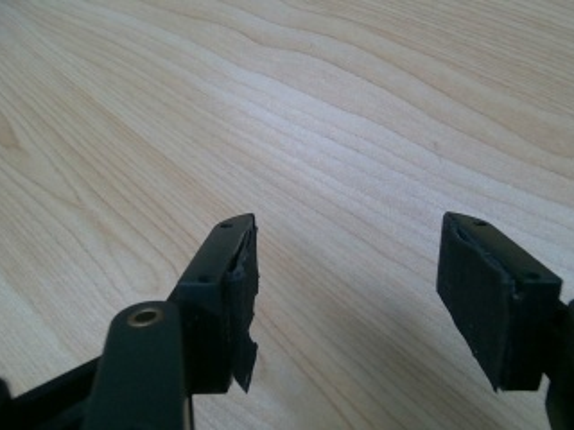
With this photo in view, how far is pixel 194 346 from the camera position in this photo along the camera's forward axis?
71mm

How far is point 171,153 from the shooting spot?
0.548 feet

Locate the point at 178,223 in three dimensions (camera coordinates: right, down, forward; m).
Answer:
(-0.041, 0.003, 0.152)

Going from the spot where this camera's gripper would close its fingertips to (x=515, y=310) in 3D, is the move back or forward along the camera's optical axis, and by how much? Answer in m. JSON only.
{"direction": "back", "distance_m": 0.047}

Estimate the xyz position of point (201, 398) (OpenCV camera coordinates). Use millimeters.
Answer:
(-25, 56, 119)

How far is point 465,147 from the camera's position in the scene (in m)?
0.142

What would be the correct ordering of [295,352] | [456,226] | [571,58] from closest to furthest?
1. [456,226]
2. [295,352]
3. [571,58]

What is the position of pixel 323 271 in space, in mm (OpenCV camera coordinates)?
(13, 19, 133)

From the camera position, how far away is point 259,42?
18.5 cm

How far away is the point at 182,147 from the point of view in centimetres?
16.7

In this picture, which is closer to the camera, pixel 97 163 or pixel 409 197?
pixel 409 197

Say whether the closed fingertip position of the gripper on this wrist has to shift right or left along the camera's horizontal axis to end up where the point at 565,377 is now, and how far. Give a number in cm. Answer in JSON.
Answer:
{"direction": "right", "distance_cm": 2.8}

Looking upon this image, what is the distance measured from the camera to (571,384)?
58 mm

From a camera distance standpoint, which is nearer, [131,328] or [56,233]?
[131,328]

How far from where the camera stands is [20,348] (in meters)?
0.143

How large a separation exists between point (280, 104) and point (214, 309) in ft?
0.384

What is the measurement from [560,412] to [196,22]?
210 millimetres

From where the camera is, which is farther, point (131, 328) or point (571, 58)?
point (571, 58)

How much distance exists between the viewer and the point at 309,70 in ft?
0.564

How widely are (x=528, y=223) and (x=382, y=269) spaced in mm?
52

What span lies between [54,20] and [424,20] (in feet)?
0.640

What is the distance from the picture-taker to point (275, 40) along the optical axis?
18.4 centimetres

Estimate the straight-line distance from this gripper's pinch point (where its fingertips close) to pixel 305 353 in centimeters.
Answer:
4.1

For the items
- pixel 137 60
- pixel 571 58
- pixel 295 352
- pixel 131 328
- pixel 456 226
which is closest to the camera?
pixel 131 328

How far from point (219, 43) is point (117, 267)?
0.373 feet

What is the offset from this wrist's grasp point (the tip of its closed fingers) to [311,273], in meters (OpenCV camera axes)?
(-0.009, 0.014, 0.022)

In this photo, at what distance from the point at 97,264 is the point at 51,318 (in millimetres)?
24
